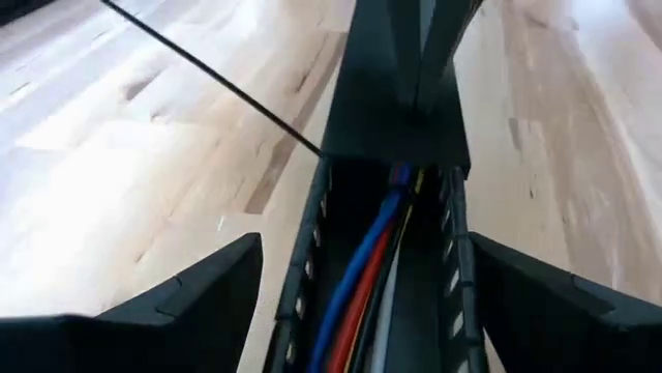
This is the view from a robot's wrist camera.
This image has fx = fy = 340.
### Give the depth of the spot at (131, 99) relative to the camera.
Approximately 24.0 centimetres.

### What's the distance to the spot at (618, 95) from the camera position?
It's about 20.9 centimetres away.

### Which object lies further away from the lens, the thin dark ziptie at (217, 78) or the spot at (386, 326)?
It's the thin dark ziptie at (217, 78).

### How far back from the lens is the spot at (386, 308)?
10.7 centimetres or so.

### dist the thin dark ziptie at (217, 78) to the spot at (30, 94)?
About 13.8 centimetres.

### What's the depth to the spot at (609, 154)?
The camera is 17.6 centimetres from the spot at (609, 154).

